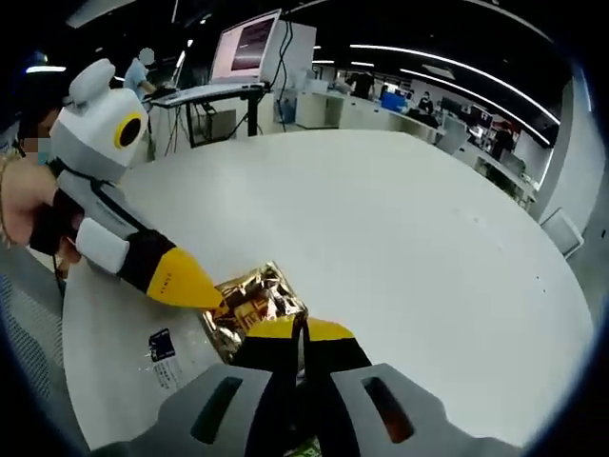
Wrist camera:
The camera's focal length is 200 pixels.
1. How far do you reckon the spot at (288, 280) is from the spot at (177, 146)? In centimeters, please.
About 174.2 cm apart.
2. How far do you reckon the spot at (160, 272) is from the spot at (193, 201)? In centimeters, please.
About 16.6 cm apart.
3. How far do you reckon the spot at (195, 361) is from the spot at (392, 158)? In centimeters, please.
About 52.1 cm apart.
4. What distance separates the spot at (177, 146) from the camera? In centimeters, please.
It's about 135.4 cm away.
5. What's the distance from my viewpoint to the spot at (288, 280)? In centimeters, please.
16.0 cm from the camera.
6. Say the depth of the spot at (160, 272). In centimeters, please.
It's about 8.8 cm away.
